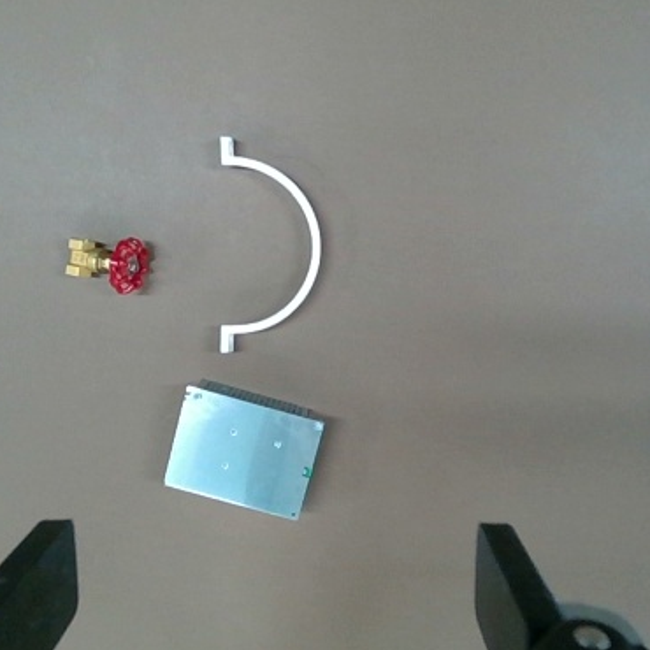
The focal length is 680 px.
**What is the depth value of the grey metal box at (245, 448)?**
0.626 m or so.

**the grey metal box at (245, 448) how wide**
Close to 0.128 m.

